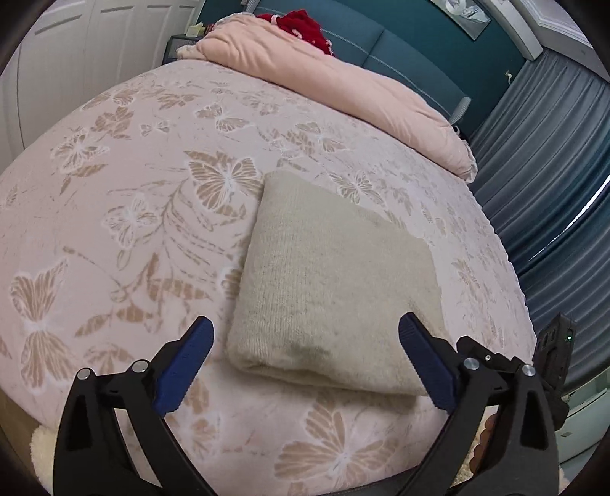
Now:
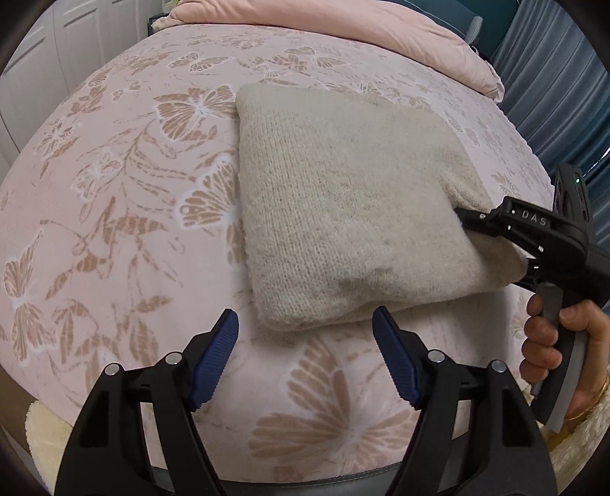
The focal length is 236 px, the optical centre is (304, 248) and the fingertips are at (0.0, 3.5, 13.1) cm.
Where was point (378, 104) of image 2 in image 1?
[376, 223]
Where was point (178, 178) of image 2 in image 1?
[217, 253]
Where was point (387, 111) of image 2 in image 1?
[380, 230]
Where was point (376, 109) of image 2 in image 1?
[372, 227]
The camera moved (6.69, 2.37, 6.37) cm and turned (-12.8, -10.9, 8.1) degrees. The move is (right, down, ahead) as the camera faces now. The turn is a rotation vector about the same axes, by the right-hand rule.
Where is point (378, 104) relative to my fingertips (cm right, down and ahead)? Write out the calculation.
Same point in image 1: (376, 223)
Lens distortion: too large to triangulate
Depth ≈ 23.0 cm
Right of the camera ≈ 8.8 cm
Down from the camera ≈ -17.0 cm
From the fingertips = (right, down, depth) - fingertips = (8.8, -17.0, 23.0) - (0.0, 3.5, 13.1) = (8.8, -20.5, 9.9) cm
Between the fingers? no
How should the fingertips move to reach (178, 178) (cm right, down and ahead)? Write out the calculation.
Same point in image 1: (217, 253)
Lens distortion: too large to triangulate
Depth ≈ 18.7 cm
Right of the camera ≈ -11.5 cm
Down from the camera ≈ -6.4 cm
From the fingertips = (right, down, depth) - fingertips = (-11.5, -6.4, 18.7) - (0.0, 3.5, 13.1) = (-11.5, -9.9, 5.6) cm
Between the fingers? no
